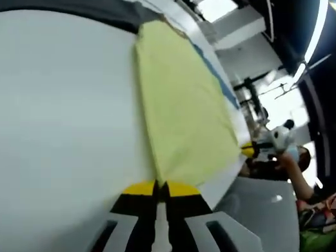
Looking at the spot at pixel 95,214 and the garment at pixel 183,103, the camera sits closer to the spot at pixel 95,214.
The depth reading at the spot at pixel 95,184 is 3.2 inches.
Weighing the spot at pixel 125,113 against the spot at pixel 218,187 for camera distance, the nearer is the spot at pixel 125,113.
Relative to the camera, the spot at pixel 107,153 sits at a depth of 3.9 inches.
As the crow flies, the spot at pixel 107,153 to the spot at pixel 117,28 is 7.0 inches.
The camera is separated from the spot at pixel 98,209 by 3.0 inches.
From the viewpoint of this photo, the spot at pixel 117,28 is 6.1 inches away.
